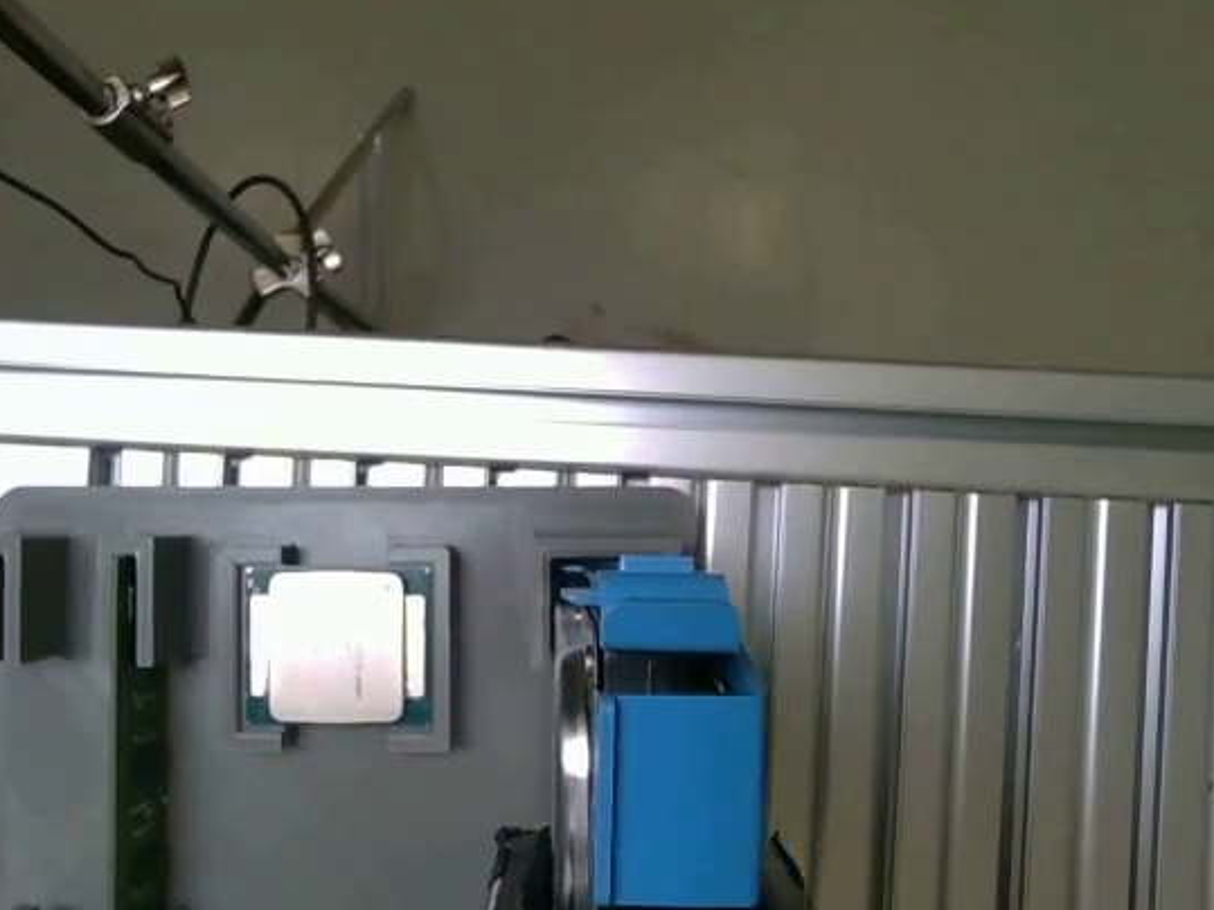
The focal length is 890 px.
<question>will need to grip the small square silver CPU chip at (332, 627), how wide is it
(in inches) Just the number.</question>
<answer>1.5</answer>
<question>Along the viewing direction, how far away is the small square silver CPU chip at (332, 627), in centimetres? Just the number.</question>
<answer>25.0</answer>
